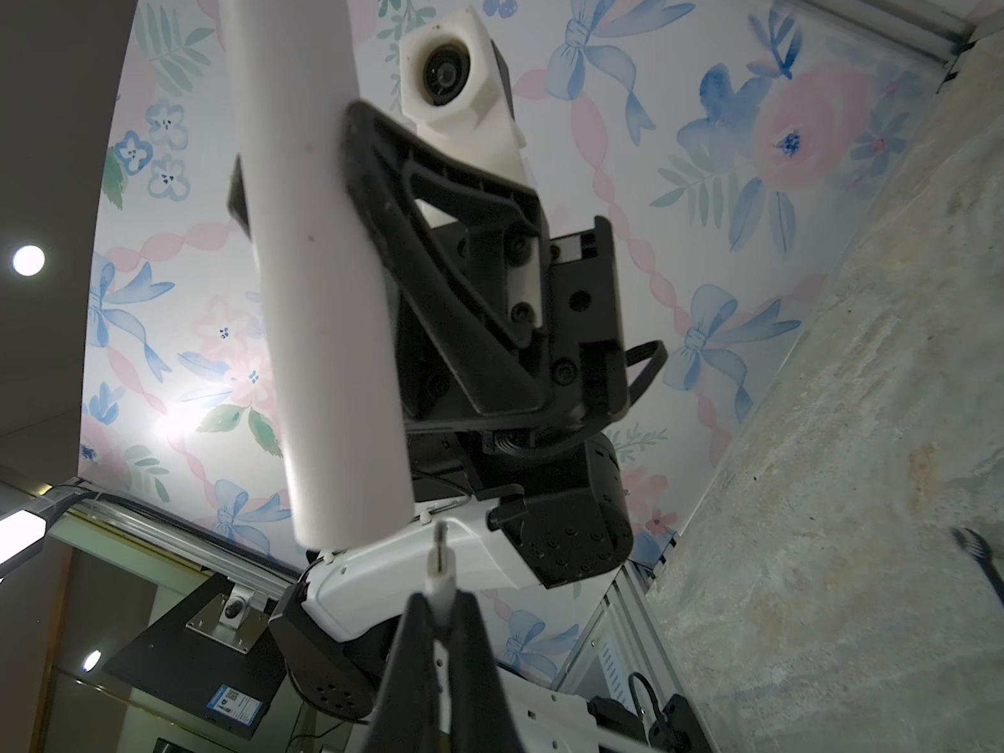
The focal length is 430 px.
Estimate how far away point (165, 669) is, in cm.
61.3
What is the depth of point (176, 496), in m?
0.726
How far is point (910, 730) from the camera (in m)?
0.294
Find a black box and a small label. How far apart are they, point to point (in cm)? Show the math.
Black box: pixel (173, 659), depth ~ 63.1 cm
Small label: pixel (234, 706), depth ~ 60.3 cm
Offset across the image ~ 11.3 cm
Depth offset = 63.1 - 60.3 = 2.8 cm
Straight-line distance = sqrt(offset across the image**2 + depth offset**2) = sqrt(11.3**2 + 2.8**2) = 11.6 cm
